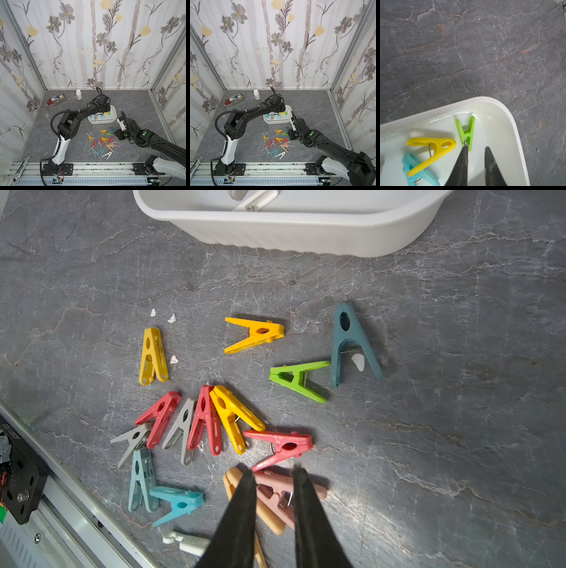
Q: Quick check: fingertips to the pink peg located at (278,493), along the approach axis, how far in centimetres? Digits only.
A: 5.0
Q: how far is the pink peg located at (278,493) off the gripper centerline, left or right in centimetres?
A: right by 0.6
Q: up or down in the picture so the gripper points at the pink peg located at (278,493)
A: down
